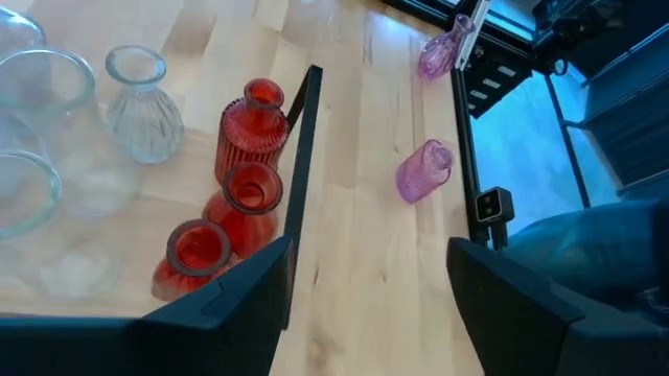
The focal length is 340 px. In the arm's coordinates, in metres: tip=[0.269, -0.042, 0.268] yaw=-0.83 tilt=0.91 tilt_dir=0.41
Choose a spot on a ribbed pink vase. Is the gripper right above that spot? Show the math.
Ribbed pink vase: at (423, 171)
Where the gripper would land: (242, 332)
Gap right in the image ≈ 0.194 m
Gap up in the image ≈ 0.195 m
Image right, in the arm's axes = (cos(yaw), sin(yaw)) = (cos(-0.83), sin(-0.83)) = (0.675, -0.738)
Image up, in the arm's axes = (-sin(yaw), cos(yaw)) = (0.738, 0.675)
Move = gap right × image right + gap up × image up = 0.194 × (0.675, -0.738) + 0.195 × (0.738, 0.675) = (0.275, -0.012) m
Goal = tip + move = (0.269, -0.042) + (0.275, -0.012) = (0.544, -0.054) m
Distance to move = √(0.275² + (-0.012)²) = 0.275 m
Lined up (within 0.02 m)? 0.275 ≥ 0.02, so no
